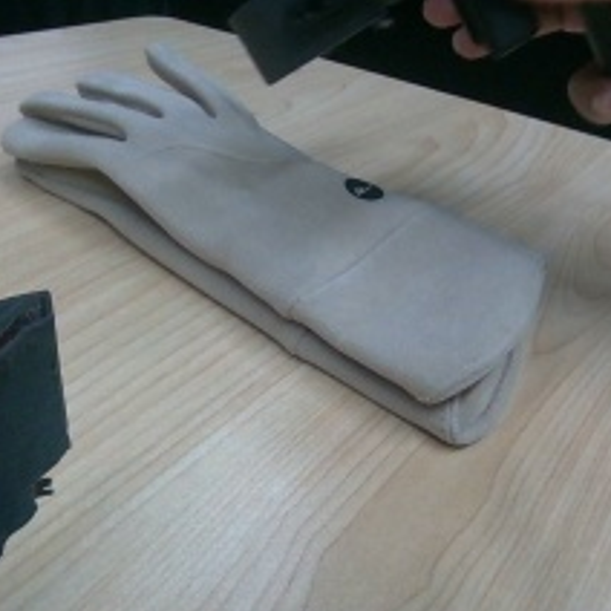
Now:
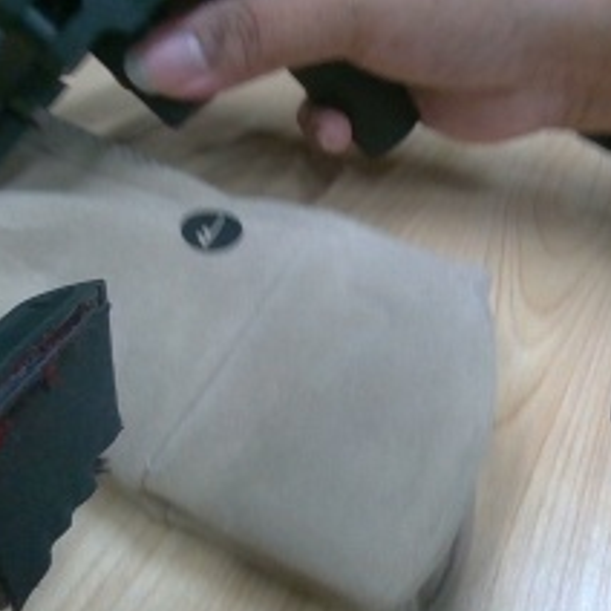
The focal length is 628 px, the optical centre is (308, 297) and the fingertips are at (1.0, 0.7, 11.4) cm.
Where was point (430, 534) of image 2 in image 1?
[473, 361]
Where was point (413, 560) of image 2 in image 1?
[458, 369]
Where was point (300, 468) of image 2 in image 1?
[396, 328]
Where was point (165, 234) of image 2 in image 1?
[335, 183]
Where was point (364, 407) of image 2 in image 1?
[443, 301]
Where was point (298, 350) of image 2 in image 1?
[405, 266]
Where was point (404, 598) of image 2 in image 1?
[449, 392]
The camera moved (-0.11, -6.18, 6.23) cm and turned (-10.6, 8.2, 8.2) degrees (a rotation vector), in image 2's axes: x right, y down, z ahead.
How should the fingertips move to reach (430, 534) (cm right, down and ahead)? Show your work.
Match in image 1: (473, 361)
Lens distortion: small
With the camera's turn undone = (473, 361) rotated by (10.6, -8.2, -8.2) degrees = (379, 227)
Shift in y = 227 - 534 = -307 px
Pixels from centre = 227 - 297 = -70 px
Depth = (focal length · move down - pixels from centre · move ahead) / shift = (628 · (-6.18) - (-70) · 6.23) / (-307) = (-3881.04 - (-436.1)) / (-307) = -3444.94 / (-307) = 11.2 cm
Right of the camera = (x - centre x) · depth / focal length = (430 - 308) · 11.2 / 628 = 2.2 cm
Down from the camera = (y - centre y) · depth / focal length = (534 - 297) · 11.2 / 628 = 4.2 cm
Offset = (right, down, depth) - fingertips = (2.2, 4.2, 11.2) - (1.0, 0.7, 11.4) = (1.2, 3.5, -0.2) cm
Between the fingers? no
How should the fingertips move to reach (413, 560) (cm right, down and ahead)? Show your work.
Match in image 1: (458, 369)
Lens distortion: small
With the camera's turn undone = (458, 369) rotated by (10.6, -8.2, -8.2) degrees = (366, 237)
Shift in y = 237 - 560 = -323 px
Pixels from centre = 237 - 297 = -60 px
Depth = (focal length · move down - pixels from centre · move ahead) / shift = (628 · (-6.18) - (-60) · 6.23) / (-323) = (-3881.04 - (-373.8)) / (-323) = -3507.24 / (-323) = 10.9 cm
Right of the camera = (x - centre x) · depth / focal length = (413 - 308) · 10.9 / 628 = 1.8 cm
Down from the camera = (y - centre y) · depth / focal length = (560 - 297) · 10.9 / 628 = 4.6 cm
Offset = (right, down, depth) - fingertips = (1.8, 4.6, 10.9) - (1.0, 0.7, 11.4) = (0.8, 3.9, -0.5) cm
Between the fingers? no
